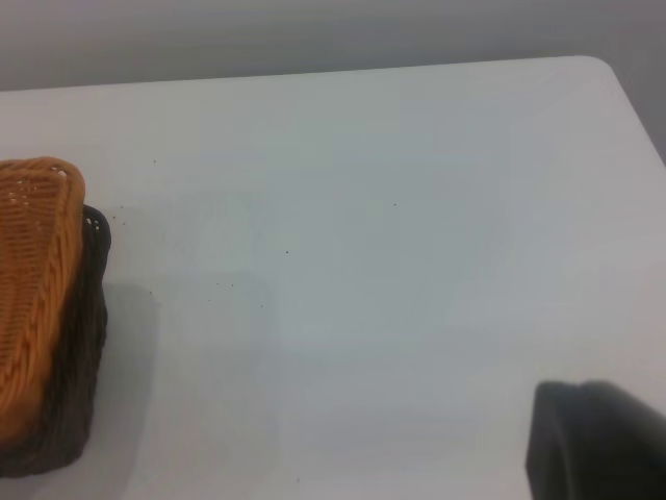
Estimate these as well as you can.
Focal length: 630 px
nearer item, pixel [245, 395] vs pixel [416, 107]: Pixel [245, 395].
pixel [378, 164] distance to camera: 53cm.
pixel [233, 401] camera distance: 41cm.
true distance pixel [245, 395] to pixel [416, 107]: 31cm.
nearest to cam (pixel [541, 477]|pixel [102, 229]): Pixel [541, 477].
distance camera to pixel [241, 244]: 49cm.
